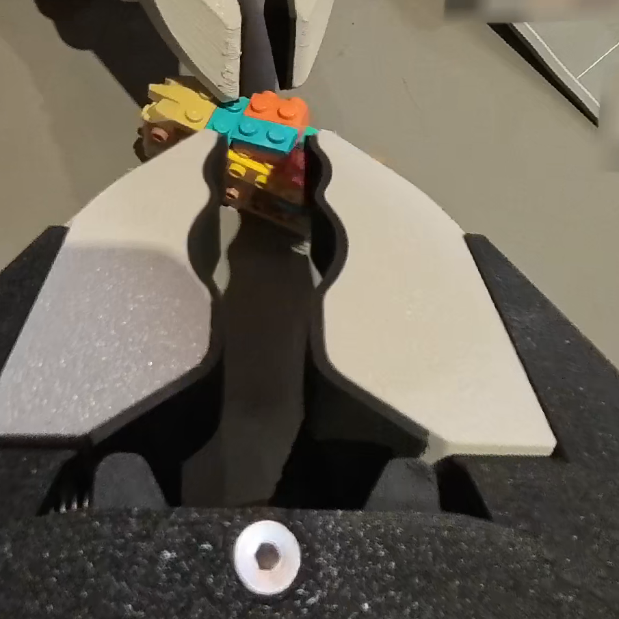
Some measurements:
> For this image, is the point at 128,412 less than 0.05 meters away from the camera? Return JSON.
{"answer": false}
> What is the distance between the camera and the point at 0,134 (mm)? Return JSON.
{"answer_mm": 162}
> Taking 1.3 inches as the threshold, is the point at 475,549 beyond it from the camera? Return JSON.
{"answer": true}
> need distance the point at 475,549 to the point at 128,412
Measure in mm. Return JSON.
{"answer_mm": 39}
